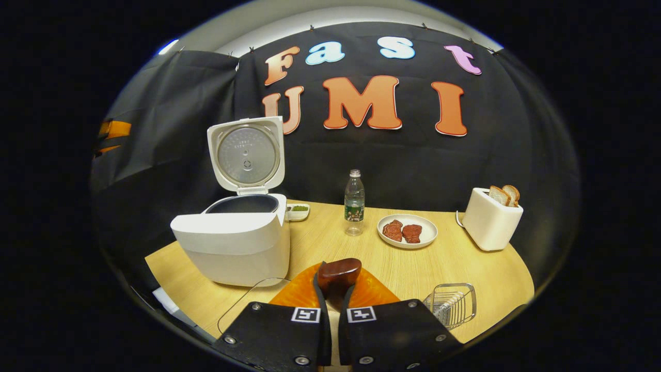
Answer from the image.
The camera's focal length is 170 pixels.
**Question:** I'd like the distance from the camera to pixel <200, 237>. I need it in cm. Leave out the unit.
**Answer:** 18.5

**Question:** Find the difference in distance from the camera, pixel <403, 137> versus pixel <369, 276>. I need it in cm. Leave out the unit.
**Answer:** 53.3

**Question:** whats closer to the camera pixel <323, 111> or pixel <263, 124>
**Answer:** pixel <263, 124>

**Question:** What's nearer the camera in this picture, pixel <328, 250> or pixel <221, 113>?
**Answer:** pixel <328, 250>

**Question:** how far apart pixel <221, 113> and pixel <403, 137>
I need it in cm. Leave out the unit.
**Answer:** 110.4

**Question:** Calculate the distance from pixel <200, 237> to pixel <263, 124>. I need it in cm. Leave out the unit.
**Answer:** 33.9

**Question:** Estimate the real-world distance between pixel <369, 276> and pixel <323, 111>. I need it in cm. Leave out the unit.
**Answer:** 78.2

